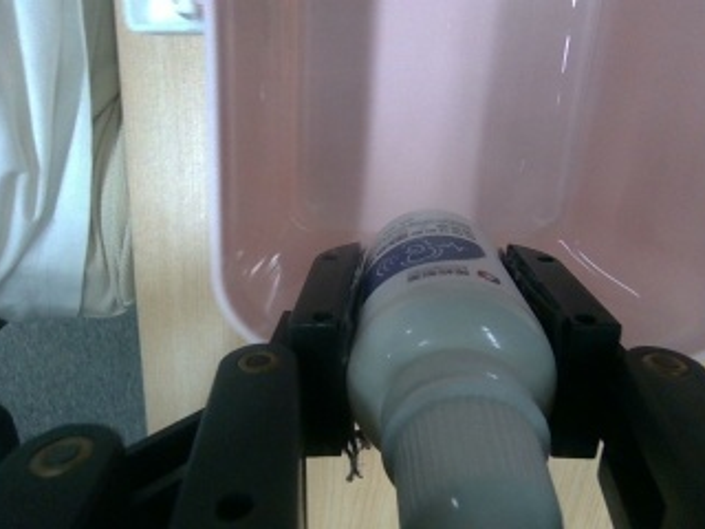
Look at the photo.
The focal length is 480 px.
Operator: What's the as-the-crow-flies distance from the white bottle located at [448, 375] to point [573, 153]? No need to be exact. Reply in plain English.
Robot: Close to 219 mm.
Operator: Now find how far the bare pink box located at [470, 122] is from point [587, 234]. No need to be exact. Reply in plain English.
Robot: Just about 83 mm.
Operator: Say whether the white bottle located at [448, 375] sits closer to the lens than the bare pink box located at [470, 122] does. Answer yes or no.
Robot: Yes
Operator: How far from the camera would you say point [573, 153] is? No need to be exact. Reply in plain English.
Robot: It's about 241 mm away.
Operator: How far back from the lens is point [587, 234]? No need to be exact. Reply in plain English.
Robot: It's roughly 239 mm from the lens.
Operator: How much extra depth does point [91, 340] have over point [485, 128]? No need to be exact. Reply in plain English.
Robot: Estimated 703 mm.
Operator: what depth is point [27, 153] at
No need to be exact. Reply in plain English.
Robot: It's 257 mm away.
Operator: Which is the closer of the two, point [474, 347] or point [16, 298]? Reply in plain English.
Robot: Point [474, 347].
